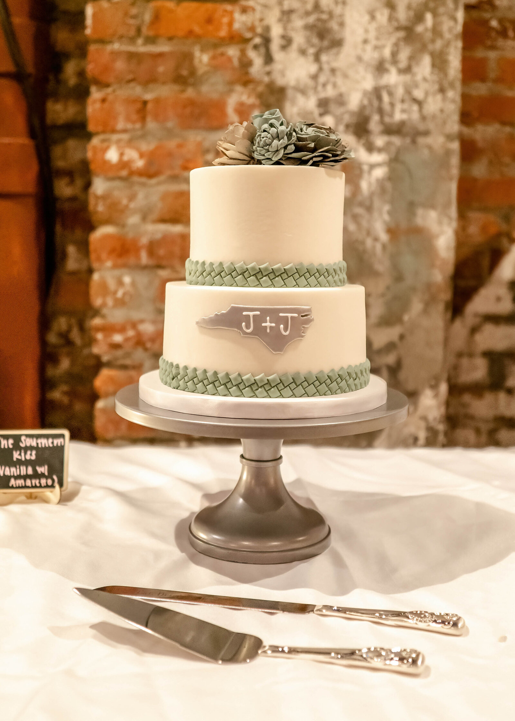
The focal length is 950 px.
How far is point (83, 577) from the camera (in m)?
0.91
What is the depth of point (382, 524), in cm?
106.1
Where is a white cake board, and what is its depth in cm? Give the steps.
Location: (260, 405)
Edge pixels: (139, 397), (384, 403)
Size in pixels = sqrt((384 - 139)**2 + (403 - 397)**2) = 245 px
Actual size ~ 24.1 cm
Distance from the camera = focal length * actual size / size in pixels = 950 * 24.1 / 245 = 93.4 cm
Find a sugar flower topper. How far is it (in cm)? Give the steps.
Location: (280, 143)
Edge pixels: (219, 141), (351, 150)
Size in pixels = sqrt((351 - 219)**2 + (150 - 141)**2) = 132 px
Actual size ~ 13.8 cm
Distance from the camera = focal length * actual size / size in pixels = 950 * 13.8 / 132 = 99.3 cm
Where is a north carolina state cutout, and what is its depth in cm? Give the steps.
Location: (265, 323)
Edge pixels: (198, 320), (309, 324)
Size in pixels = sqrt((309 - 198)**2 + (324 - 320)**2) = 111 px
Actual size ~ 11.0 cm
Distance from the camera = focal length * actual size / size in pixels = 950 * 11.0 / 111 = 94.1 cm
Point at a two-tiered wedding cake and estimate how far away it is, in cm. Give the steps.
Location: (268, 277)
Edge pixels: (266, 416), (273, 111)
Size in pixels = sqrt((273 - 266)**2 + (416 - 111)**2) = 305 px
Actual size ~ 31.1 cm
Distance from the camera = focal length * actual size / size in pixels = 950 * 31.1 / 305 = 96.9 cm
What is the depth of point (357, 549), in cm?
99.8
